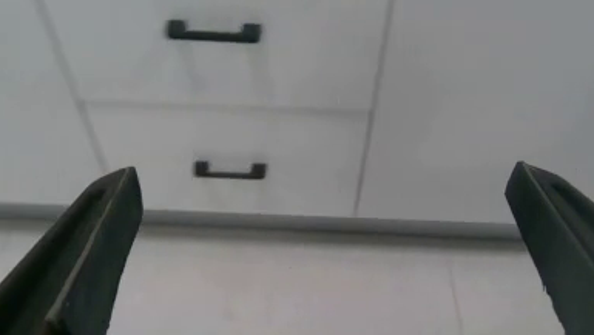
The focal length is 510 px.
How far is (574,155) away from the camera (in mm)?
720

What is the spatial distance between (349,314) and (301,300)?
81mm

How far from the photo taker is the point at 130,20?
1.824 ft

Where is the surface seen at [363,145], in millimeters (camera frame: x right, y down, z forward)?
(89, -27, 695)

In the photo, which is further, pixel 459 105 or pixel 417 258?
pixel 417 258

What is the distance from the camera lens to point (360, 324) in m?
0.798

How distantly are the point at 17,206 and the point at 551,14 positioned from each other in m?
0.776

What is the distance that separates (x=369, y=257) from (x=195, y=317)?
1.034ft

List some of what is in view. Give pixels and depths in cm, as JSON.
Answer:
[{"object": "drawers", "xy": [246, 77], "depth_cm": 61.0}]

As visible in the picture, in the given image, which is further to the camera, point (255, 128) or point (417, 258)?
point (417, 258)

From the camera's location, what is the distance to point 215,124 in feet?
2.175

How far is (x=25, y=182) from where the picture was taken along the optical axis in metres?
0.743

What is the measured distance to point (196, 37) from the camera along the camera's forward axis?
552mm

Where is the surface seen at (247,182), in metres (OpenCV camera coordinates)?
(-0.073, 0.024, 0.746)

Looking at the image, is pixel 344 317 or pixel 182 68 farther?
pixel 344 317

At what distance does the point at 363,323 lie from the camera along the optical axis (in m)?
0.800

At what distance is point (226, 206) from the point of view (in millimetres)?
784

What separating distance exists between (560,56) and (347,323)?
481mm
